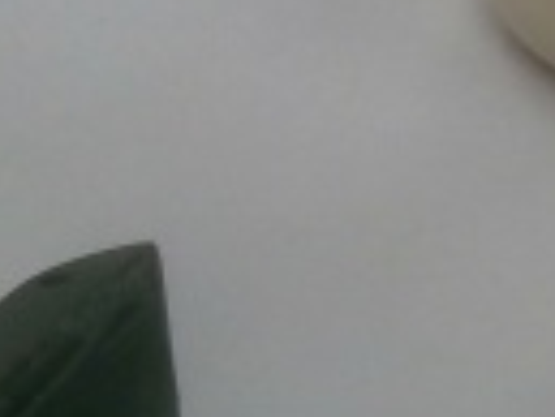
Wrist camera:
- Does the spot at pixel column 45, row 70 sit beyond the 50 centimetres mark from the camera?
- no
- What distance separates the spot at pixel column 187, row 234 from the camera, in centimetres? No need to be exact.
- 20 centimetres
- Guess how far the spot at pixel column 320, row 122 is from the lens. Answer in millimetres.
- 220 millimetres
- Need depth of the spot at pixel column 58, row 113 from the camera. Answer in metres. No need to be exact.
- 0.23 metres
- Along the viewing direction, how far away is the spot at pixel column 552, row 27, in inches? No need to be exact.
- 8 inches
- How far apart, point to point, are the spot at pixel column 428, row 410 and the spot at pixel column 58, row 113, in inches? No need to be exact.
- 5 inches
